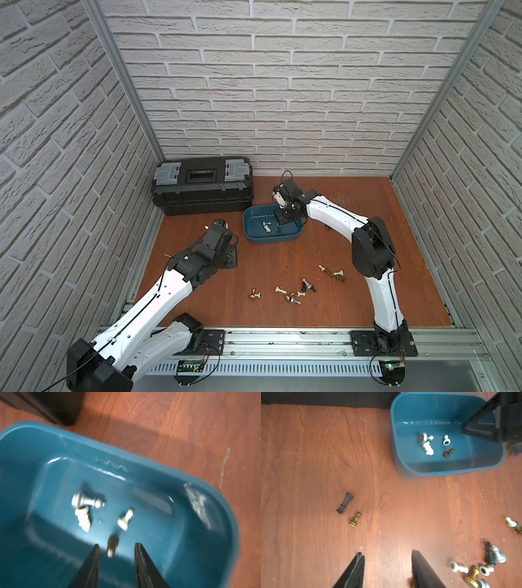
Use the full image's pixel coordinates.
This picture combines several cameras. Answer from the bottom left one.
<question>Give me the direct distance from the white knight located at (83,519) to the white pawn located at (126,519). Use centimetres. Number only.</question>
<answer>6.1</answer>
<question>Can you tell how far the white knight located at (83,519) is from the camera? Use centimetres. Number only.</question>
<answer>15.2</answer>
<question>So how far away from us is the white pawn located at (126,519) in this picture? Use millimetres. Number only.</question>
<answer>156</answer>
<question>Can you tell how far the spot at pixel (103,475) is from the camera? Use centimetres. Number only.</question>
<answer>15.9</answer>
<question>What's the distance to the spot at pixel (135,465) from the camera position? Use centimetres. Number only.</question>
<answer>11.0</answer>
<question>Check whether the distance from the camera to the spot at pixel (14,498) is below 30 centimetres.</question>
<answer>yes</answer>
